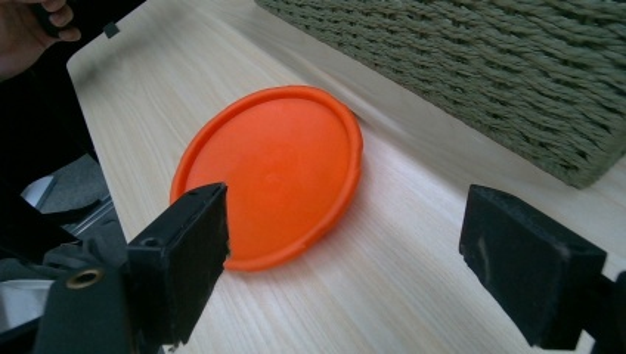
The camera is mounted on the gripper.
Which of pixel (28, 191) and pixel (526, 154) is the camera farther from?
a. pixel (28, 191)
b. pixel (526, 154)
a
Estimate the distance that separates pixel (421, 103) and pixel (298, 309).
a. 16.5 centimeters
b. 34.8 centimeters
a
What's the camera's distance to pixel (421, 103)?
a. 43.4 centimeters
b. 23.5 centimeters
b
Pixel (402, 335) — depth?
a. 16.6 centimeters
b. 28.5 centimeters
a
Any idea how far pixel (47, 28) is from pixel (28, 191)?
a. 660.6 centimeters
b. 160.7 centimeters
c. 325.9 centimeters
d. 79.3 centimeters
b
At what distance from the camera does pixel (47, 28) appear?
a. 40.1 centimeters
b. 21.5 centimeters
a
